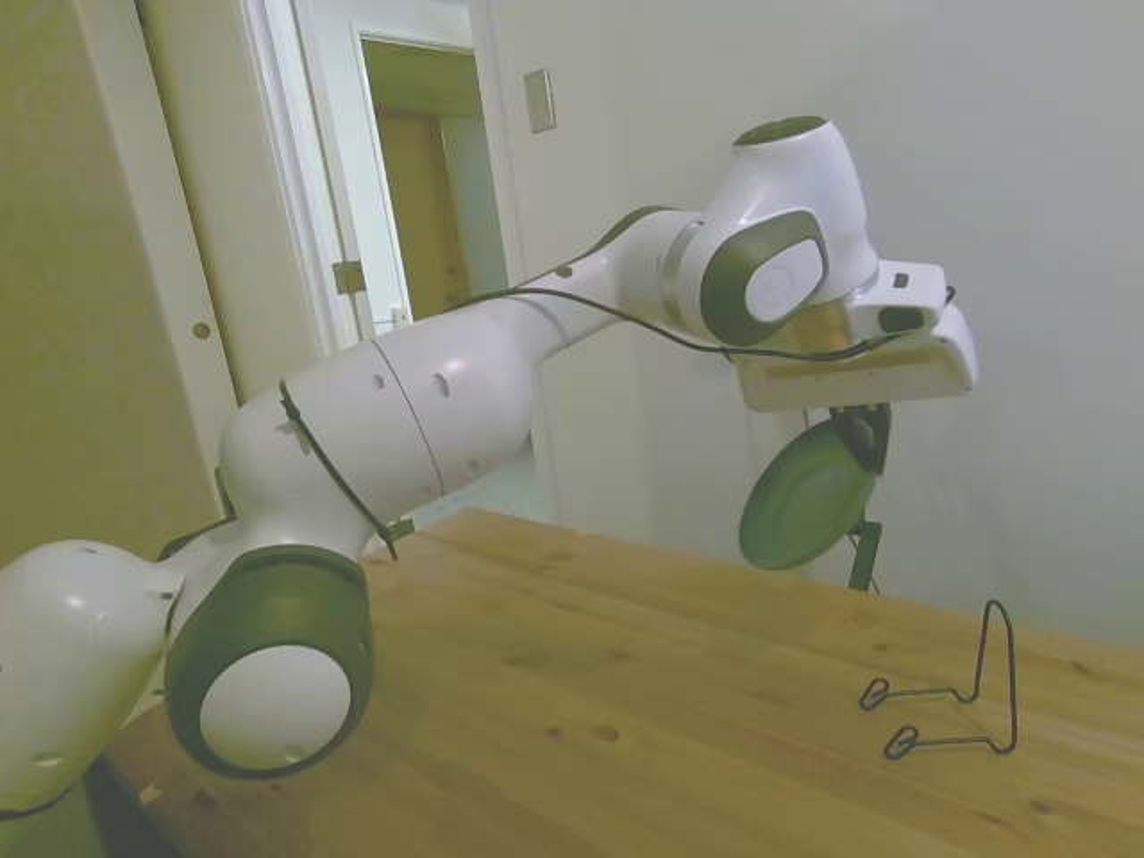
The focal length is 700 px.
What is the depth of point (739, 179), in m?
0.49
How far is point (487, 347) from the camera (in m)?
0.42
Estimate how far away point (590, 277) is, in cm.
56.0
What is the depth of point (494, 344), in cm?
42.7
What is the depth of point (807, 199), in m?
0.49
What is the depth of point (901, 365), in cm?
57.8
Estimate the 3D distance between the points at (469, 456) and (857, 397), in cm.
37.2
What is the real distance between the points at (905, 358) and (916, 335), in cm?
3.4
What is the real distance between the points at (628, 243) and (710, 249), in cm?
9.9
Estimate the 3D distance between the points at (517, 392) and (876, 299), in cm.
29.6
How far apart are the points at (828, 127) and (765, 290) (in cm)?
12.3
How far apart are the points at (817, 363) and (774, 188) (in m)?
0.18
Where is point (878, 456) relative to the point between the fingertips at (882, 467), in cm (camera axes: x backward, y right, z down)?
2.0, -1.2, -1.1
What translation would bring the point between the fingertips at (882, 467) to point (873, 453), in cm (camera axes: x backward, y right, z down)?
2.1, -1.7, -1.5
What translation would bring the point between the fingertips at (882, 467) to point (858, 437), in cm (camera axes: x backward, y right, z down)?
2.6, -3.3, -3.0
